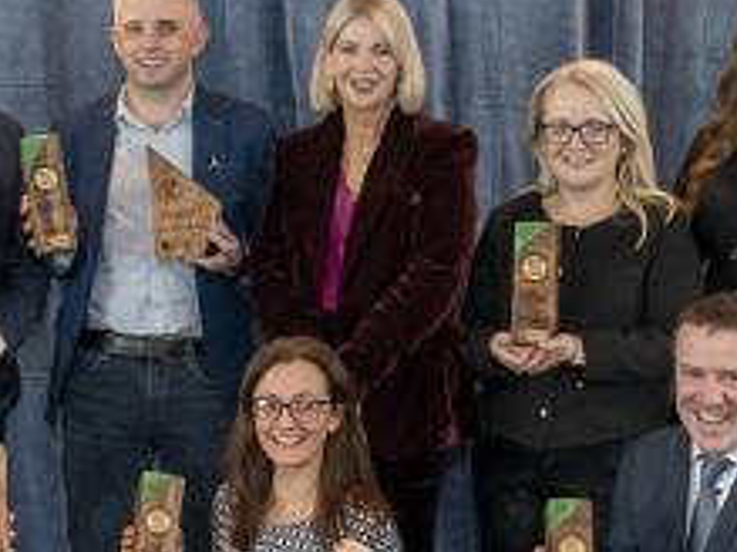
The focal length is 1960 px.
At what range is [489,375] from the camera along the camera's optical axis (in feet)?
12.4

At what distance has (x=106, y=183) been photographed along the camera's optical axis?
3.78m

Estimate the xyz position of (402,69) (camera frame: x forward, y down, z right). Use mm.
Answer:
(3735, -387, 60)

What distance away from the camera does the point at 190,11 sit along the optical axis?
12.4 feet

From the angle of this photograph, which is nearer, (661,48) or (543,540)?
(543,540)

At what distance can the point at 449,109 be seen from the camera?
4592mm

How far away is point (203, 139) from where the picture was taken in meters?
3.81

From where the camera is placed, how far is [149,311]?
3794mm

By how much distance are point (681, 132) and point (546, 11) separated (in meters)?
0.43

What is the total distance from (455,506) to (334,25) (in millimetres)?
1405

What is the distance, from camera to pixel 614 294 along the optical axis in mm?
3728

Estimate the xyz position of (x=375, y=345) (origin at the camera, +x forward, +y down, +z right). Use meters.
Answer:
(3.65, 0.13, 0.01)

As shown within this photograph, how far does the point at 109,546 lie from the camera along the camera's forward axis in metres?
3.86

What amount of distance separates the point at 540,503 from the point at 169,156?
3.19 feet

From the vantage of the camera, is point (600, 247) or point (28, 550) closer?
point (600, 247)

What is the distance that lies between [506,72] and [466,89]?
0.33ft

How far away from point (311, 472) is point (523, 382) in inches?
19.7

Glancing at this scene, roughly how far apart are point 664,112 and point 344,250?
4.08 feet

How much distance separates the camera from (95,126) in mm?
3808

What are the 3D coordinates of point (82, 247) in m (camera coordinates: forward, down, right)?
(3.77, -0.06, -0.55)

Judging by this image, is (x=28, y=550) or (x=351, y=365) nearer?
(x=351, y=365)
